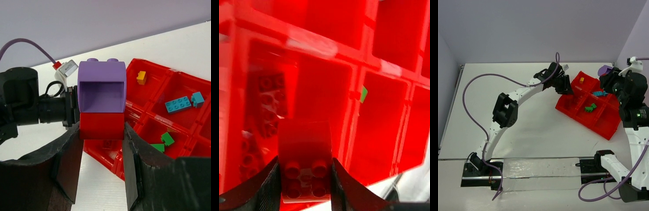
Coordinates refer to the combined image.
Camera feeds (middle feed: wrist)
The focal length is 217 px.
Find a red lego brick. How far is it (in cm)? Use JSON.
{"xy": [304, 157], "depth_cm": 12.9}
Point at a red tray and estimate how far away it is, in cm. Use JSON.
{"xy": [223, 78], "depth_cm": 13.0}
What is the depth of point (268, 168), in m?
0.118
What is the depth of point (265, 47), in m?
0.142
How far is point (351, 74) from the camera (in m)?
0.195
